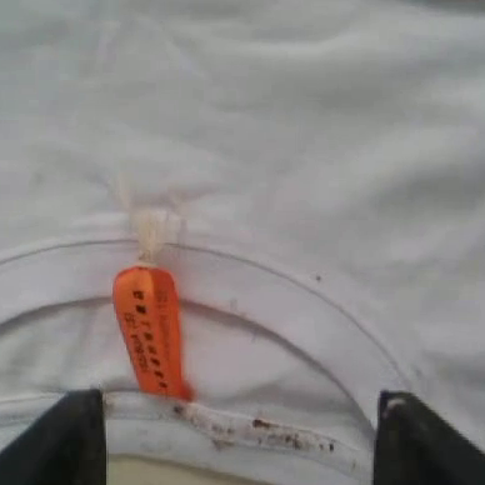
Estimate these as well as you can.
left/right shift for the orange tag:
Left: 1.2 inches.
remaining TCP advance to the orange tag:
2.9 inches.
